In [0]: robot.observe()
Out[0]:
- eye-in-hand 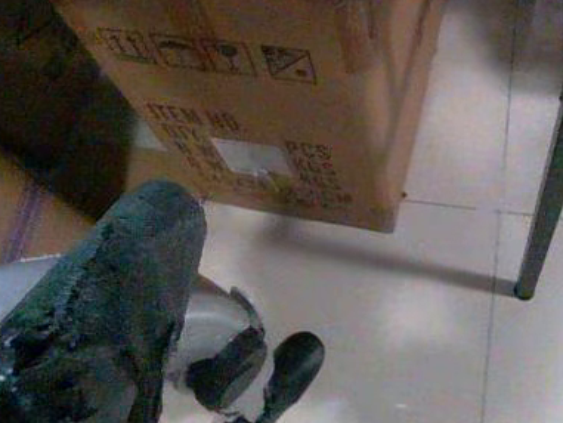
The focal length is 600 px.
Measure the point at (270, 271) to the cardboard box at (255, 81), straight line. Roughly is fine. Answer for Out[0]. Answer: Roughly 36 centimeters.
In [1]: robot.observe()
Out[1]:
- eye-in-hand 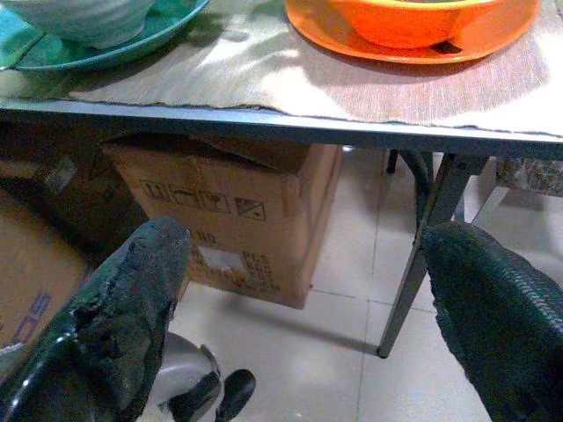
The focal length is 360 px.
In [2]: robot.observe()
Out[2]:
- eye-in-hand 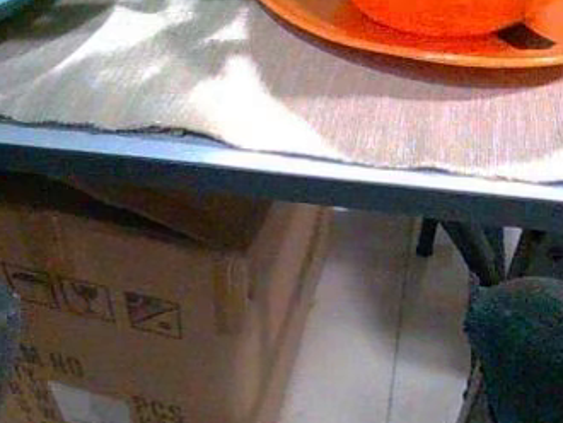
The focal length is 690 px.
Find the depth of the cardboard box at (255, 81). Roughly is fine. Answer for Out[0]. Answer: 63 centimeters, roughly.
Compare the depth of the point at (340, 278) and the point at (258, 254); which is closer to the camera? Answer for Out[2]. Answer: The point at (258, 254) is closer.
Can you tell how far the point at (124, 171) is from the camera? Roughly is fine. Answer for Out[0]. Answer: The point at (124, 171) sits about 108 centimeters away.
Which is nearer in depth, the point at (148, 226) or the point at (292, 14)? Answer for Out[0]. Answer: That's the point at (148, 226).
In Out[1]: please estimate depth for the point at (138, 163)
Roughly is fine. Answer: Around 59 centimeters.
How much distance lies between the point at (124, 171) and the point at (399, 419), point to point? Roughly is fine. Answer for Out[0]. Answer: About 62 centimeters.
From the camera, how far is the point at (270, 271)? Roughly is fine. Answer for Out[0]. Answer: Roughly 91 centimeters from the viewpoint.
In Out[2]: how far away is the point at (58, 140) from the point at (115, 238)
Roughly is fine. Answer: ~26 centimeters
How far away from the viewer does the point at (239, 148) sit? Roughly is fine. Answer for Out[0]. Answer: Roughly 79 centimeters from the viewpoint.
